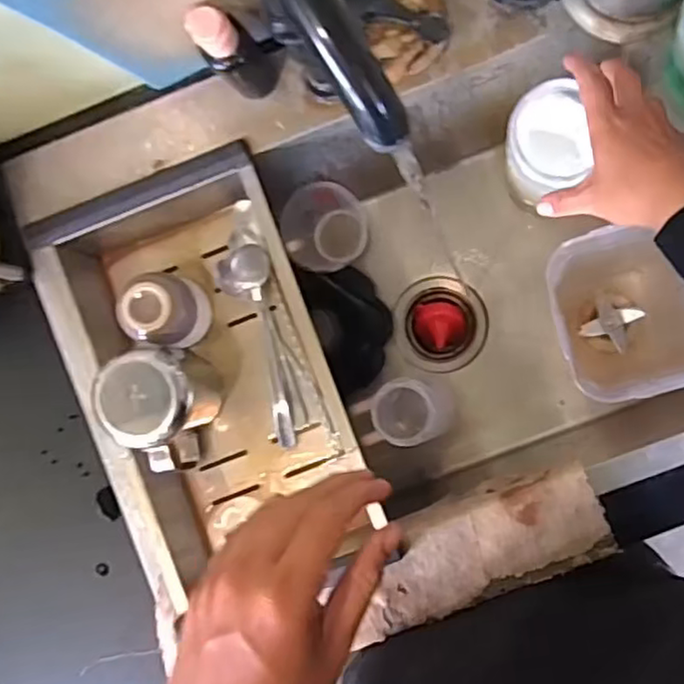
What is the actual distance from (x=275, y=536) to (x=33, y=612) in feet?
1.425

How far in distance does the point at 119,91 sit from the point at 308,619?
492 mm

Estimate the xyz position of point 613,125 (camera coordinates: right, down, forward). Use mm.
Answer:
(195, -155, 447)

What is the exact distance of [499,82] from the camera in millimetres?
599

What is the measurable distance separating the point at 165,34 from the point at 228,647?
1.431 ft

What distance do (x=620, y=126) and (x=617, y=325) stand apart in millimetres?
272

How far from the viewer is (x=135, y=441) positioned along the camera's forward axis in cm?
59.2

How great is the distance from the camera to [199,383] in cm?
65.8

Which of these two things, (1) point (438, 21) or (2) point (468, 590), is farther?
(2) point (468, 590)

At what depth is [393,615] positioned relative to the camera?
55.7 centimetres

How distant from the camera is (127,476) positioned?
2.026ft

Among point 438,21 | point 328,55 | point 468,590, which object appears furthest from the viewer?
point 468,590

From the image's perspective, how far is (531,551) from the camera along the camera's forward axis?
1.741 ft

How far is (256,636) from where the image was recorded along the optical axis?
0.299m

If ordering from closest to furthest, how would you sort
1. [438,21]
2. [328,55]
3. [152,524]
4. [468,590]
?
[328,55] < [438,21] < [468,590] < [152,524]

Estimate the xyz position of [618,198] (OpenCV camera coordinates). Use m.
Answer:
(0.192, -0.100, 0.431)

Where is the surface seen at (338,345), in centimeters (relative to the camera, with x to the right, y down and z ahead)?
(0.2, 0.6, 74.6)

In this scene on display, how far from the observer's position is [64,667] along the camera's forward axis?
2.134 feet

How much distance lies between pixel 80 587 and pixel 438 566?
328 millimetres

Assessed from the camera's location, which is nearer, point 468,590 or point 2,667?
point 468,590

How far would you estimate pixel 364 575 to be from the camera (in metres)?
0.338

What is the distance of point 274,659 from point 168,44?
0.455 meters

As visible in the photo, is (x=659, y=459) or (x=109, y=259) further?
(x=109, y=259)
